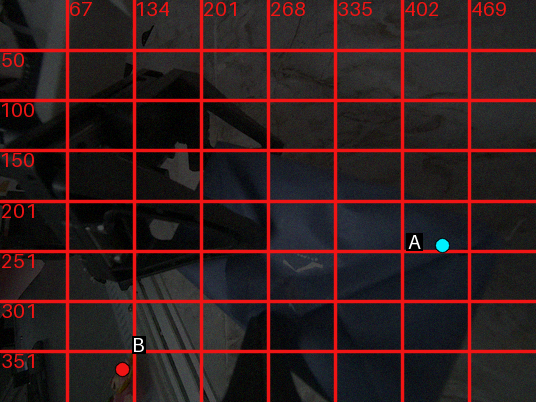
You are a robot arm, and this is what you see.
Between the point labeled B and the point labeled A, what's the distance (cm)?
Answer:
About 39.8 cm apart.
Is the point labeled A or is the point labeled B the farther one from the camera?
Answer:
Looks like the point labeled B.
